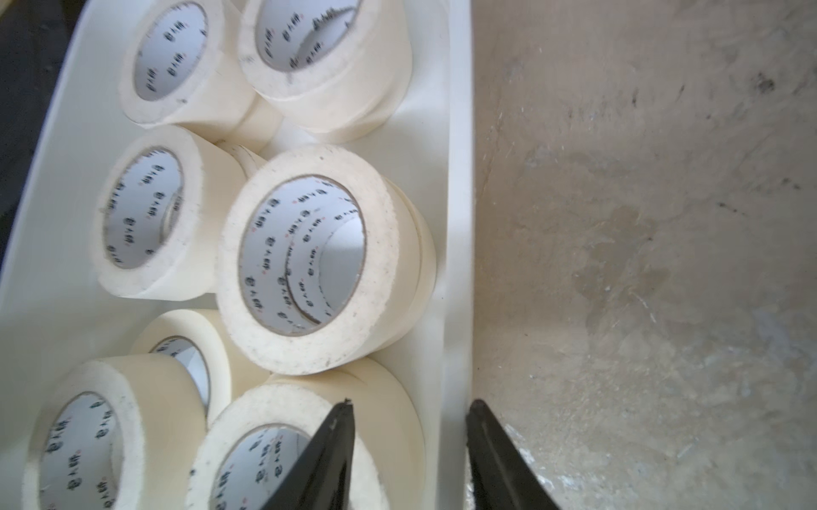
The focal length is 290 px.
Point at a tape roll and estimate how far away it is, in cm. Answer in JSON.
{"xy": [327, 264], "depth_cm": 23.1}
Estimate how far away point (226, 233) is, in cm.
17.0
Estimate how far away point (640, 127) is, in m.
0.180
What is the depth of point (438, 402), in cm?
18.3
